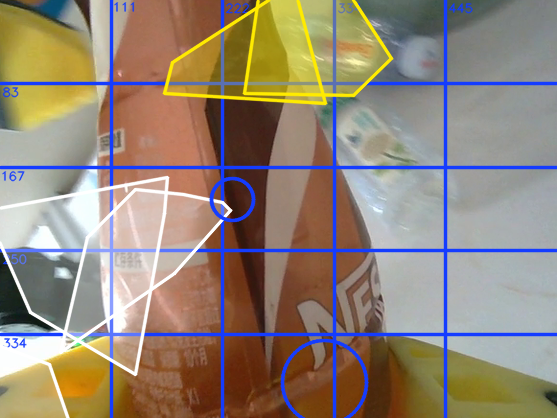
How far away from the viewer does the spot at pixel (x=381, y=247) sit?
Roughly 307mm.
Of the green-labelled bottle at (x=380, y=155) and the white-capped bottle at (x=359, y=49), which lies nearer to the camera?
The green-labelled bottle.
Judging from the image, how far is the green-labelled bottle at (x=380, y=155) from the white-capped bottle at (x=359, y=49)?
Roughly 114mm.
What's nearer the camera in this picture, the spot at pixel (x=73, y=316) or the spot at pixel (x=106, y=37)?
The spot at pixel (x=106, y=37).
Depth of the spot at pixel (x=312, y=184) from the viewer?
Roughly 62mm.
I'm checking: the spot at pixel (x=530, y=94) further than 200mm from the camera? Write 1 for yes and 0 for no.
1
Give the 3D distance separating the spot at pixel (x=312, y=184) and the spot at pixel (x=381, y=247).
Roughly 259mm.
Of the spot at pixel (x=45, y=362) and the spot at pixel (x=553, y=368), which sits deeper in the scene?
The spot at pixel (x=553, y=368).
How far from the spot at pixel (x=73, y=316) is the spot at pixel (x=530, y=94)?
Roughly 500mm.
